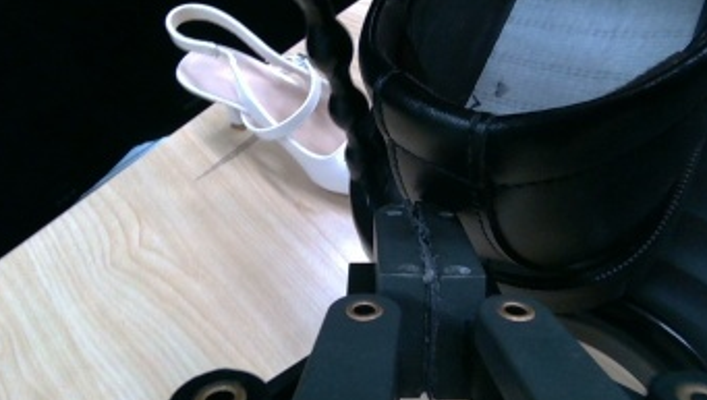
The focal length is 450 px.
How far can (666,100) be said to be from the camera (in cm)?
7.1

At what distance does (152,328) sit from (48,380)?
7.5 cm

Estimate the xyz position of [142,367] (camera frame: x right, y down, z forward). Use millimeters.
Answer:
(-138, 110, 297)

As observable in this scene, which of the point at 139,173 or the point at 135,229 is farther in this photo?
the point at 139,173

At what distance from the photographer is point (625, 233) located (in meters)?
0.10

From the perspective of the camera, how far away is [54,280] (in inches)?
14.11

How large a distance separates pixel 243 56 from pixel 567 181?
0.33m

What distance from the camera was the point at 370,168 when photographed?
198 millimetres

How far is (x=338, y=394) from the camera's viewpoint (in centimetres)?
5.5

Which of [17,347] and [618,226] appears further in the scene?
[17,347]

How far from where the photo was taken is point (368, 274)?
0.09m

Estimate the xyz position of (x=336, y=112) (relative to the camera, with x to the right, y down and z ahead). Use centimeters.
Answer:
(-0.6, -3.3, 17.5)

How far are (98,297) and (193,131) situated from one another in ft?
0.55

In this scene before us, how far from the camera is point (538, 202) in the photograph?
8.8 centimetres

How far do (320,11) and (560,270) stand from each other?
0.10 m

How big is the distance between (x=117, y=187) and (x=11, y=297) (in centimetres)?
11.5

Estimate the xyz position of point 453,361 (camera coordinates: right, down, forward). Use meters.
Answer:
(0.018, 0.029, 0.080)

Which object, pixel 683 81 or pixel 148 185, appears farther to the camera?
pixel 148 185

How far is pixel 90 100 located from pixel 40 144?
0.08 meters

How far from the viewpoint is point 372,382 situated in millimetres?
56

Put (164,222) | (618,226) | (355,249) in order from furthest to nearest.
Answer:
(164,222)
(355,249)
(618,226)

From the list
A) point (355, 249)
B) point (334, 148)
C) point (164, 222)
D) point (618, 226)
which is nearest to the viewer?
point (618, 226)

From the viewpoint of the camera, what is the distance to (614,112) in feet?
0.23
